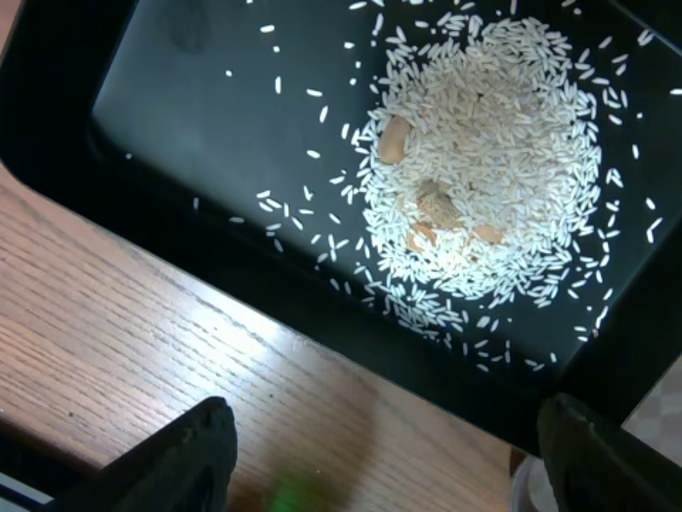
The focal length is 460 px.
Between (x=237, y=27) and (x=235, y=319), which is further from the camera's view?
(x=235, y=319)

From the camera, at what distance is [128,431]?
249 millimetres

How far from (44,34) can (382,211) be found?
0.449 feet

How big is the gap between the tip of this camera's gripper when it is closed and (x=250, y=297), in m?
0.100

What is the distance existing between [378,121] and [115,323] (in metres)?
0.157

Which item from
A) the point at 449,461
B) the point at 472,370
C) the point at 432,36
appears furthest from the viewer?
the point at 449,461

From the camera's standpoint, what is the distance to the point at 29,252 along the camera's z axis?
22.5cm

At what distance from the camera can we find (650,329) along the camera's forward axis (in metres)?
0.191

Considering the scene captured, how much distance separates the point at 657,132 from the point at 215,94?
0.192m

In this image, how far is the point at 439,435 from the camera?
0.239 meters

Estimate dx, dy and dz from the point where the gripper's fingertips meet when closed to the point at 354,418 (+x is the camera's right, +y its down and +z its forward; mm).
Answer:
(-1, 51, 145)

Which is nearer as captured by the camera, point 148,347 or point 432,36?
point 432,36

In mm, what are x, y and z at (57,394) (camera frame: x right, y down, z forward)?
(-142, 70, 245)

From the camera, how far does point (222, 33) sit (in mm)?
192

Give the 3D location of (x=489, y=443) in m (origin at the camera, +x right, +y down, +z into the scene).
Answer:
(0.079, 0.100, 0.239)

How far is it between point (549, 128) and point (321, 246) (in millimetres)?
112

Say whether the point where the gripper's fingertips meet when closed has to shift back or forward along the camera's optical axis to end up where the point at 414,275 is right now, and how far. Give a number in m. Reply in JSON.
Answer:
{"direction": "forward", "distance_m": 0.118}

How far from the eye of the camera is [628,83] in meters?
0.185

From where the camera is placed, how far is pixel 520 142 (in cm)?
19.2

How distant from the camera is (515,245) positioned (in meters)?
0.204

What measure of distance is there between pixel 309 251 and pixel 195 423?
0.442 feet

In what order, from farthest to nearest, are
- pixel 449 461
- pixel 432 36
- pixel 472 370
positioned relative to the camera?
pixel 449 461, pixel 472 370, pixel 432 36

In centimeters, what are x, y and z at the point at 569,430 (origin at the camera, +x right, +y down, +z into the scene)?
(3.8, 2.9, 7.3)

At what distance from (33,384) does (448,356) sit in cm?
20.8

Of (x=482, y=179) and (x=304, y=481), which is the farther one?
(x=304, y=481)

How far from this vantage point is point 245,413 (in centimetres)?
24.2

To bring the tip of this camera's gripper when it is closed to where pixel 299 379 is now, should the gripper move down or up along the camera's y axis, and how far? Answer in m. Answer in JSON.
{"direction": "down", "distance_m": 0.028}
